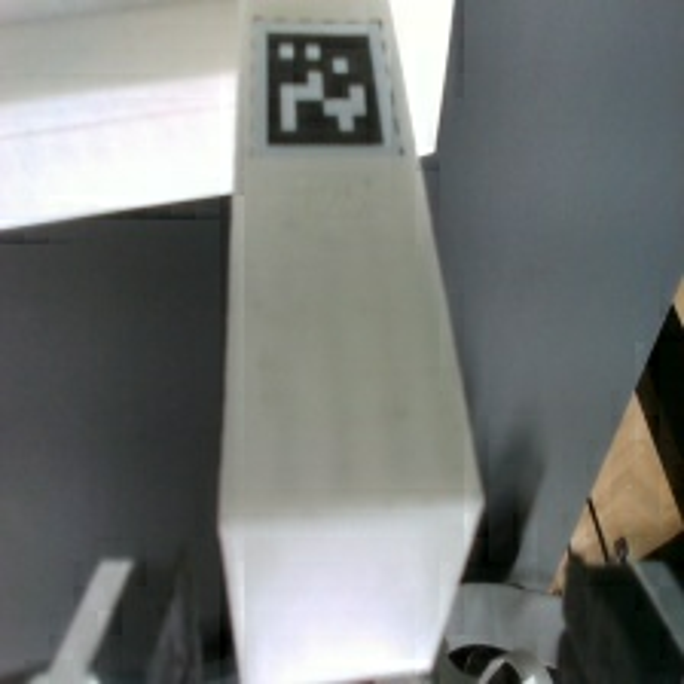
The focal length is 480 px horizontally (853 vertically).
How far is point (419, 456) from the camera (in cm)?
6.1
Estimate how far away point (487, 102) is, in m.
0.206
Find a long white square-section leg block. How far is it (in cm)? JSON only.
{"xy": [352, 496], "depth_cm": 5.8}
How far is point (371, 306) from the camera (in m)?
0.069
